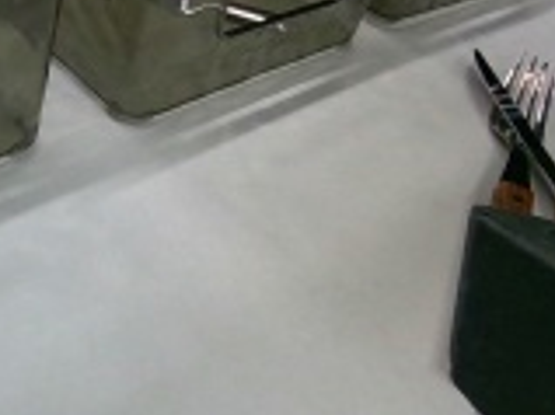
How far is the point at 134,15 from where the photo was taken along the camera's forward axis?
0.25 metres

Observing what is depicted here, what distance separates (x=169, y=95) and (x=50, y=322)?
111mm

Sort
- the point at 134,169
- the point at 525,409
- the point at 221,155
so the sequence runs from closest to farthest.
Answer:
the point at 525,409 < the point at 134,169 < the point at 221,155

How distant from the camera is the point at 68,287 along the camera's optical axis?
0.22 m

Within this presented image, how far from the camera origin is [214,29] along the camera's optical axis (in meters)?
0.28

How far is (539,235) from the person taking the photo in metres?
0.10

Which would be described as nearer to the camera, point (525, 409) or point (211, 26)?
point (525, 409)

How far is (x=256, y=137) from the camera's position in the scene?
0.999ft

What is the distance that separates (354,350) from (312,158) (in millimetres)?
90

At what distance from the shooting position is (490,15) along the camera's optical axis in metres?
0.46

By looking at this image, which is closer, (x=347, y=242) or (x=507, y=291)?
(x=507, y=291)

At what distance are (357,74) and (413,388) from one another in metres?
0.17

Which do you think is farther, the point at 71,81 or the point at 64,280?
the point at 71,81

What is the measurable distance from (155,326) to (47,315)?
0.03 metres

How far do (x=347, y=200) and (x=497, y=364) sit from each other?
0.20 meters

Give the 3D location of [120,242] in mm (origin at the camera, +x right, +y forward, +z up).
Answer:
(-51, 240, -11)

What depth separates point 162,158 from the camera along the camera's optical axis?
0.28 metres

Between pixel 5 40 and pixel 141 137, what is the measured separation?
0.08m

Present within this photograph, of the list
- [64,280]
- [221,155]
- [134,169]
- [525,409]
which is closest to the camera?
[525,409]

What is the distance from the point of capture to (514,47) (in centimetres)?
43.7

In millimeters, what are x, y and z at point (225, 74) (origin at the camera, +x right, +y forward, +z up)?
(-22, 308, 54)

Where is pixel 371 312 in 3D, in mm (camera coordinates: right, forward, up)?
(29, 258, -34)

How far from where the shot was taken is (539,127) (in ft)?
1.23
